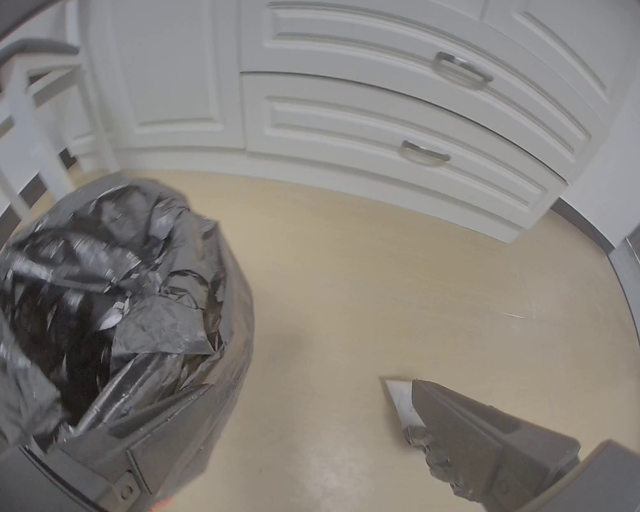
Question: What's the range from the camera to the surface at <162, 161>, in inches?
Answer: 20.8 inches

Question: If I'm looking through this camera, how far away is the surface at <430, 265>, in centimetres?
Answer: 44.1 centimetres

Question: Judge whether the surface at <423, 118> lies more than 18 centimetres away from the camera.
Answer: yes

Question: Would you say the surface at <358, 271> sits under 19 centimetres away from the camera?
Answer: no

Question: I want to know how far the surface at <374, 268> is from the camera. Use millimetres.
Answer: 415 millimetres

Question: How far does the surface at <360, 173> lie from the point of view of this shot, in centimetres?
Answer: 49.6 centimetres

